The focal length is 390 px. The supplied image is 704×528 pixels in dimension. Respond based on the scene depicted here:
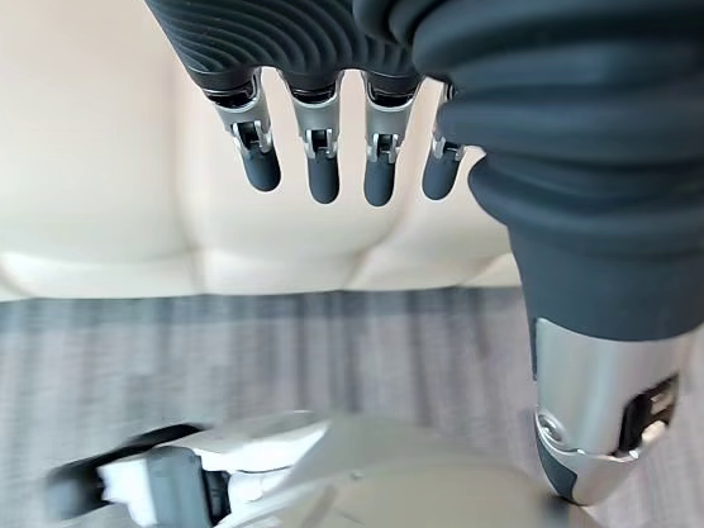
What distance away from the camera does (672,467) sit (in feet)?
2.413

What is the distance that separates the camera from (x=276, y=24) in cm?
7.7

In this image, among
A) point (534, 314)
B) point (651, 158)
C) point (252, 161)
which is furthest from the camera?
point (252, 161)

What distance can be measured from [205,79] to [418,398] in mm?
624

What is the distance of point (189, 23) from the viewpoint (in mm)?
79

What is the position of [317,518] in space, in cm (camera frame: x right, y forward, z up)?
(-0.6, 6.9, -4.5)

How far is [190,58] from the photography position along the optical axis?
9.5cm

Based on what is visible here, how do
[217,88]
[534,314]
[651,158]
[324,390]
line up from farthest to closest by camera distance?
1. [324,390]
2. [217,88]
3. [534,314]
4. [651,158]

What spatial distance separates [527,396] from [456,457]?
709mm

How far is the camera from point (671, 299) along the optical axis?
0.052 m

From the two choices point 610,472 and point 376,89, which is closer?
point 610,472

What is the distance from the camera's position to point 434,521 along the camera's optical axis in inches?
2.47

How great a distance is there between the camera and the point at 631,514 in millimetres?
686

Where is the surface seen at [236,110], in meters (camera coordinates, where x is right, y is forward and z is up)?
(-0.037, 0.128, 0.049)

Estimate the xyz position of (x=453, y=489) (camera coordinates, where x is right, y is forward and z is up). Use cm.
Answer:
(1.8, 7.0, -4.0)

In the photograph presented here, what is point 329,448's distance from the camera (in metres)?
0.102

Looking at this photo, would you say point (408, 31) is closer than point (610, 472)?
Yes

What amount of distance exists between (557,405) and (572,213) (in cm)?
4.2

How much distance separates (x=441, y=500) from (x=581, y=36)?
0.228 feet

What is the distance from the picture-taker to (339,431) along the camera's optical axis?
5.36 inches

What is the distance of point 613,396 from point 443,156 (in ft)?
0.363
